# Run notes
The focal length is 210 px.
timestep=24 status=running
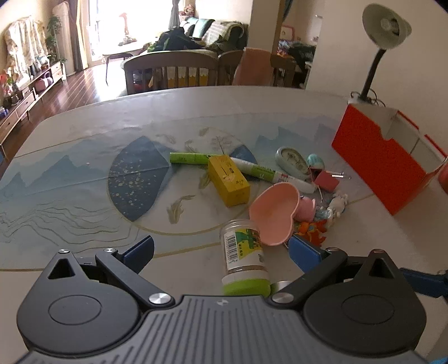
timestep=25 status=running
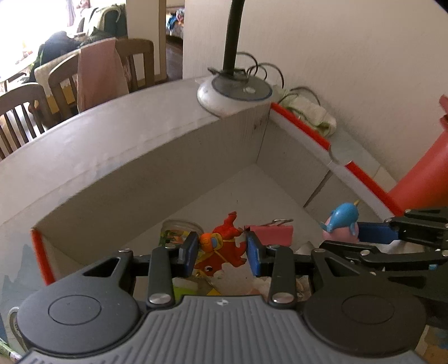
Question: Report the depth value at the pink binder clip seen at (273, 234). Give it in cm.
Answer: Around 20.4 centimetres.

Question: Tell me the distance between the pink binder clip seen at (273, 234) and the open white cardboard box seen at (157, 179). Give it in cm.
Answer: Around 12.5 centimetres.

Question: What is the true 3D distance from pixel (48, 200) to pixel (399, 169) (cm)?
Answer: Around 69.6 centimetres.

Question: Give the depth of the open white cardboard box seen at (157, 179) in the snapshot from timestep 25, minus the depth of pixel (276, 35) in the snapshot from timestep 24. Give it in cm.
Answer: -152.1 centimetres.

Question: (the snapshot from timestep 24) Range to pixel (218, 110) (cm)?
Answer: Around 46.3 centimetres.

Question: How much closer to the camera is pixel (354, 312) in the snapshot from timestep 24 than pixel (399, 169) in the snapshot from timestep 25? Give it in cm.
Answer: 32.0 centimetres.

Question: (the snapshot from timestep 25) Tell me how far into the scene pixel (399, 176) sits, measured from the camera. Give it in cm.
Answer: Around 37.0 centimetres.

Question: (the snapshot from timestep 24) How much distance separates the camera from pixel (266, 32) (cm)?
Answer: Around 165.9 centimetres.

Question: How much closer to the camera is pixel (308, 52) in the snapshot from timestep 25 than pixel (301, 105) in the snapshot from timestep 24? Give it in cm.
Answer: 12.3 centimetres.

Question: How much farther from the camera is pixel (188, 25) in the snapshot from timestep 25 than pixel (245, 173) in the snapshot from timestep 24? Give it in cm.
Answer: 38.0 centimetres.

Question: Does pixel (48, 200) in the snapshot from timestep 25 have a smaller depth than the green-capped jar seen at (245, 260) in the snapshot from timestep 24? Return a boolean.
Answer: False

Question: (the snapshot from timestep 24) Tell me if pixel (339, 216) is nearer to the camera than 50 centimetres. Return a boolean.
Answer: True

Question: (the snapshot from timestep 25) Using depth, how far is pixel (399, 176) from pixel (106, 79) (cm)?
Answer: Around 100.9 centimetres.

